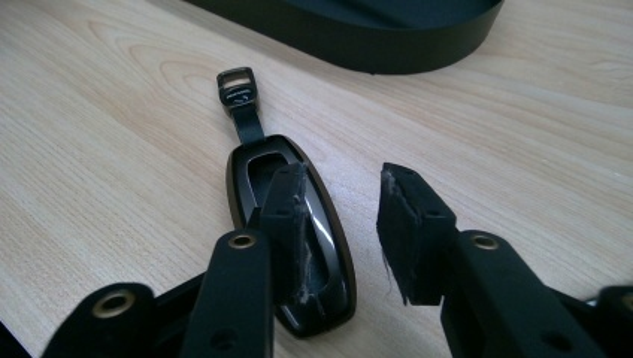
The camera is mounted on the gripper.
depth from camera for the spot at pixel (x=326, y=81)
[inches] 7.5 inches
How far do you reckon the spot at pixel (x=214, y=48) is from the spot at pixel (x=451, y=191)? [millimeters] 168 millimeters
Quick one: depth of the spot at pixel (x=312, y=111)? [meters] 0.180 meters
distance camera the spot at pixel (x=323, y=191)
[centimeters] 13.0 centimeters
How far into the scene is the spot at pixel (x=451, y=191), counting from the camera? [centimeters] 15.3 centimeters
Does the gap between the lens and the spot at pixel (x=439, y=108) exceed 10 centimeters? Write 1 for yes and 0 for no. 1
